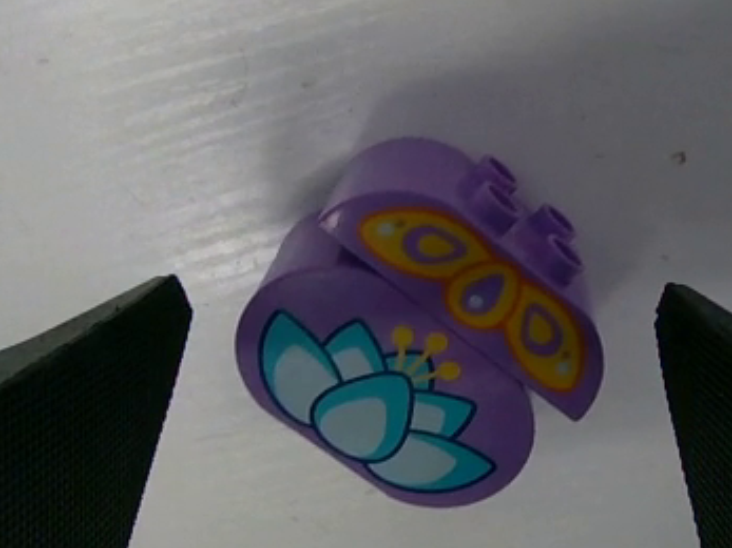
Q1. camera to the spot at (690,266) distance pls
In cm, please. No need to be exact. Spell it out.
A1. Seventeen centimetres

Q2. How far is the spot at (728,207) from me, looking through this camera? In cm, please. No need to be exact. Spell it out.
A2. Seventeen centimetres

Q3. What distance is the spot at (376,194) from the camera at? In cm, please. No need to be exact. Spell it out.
A3. Fourteen centimetres

Q4. Compute the depth of the spot at (353,485) in camera coordinates. In cm, please. No need to be exact. Spell it out.
A4. Twenty-one centimetres

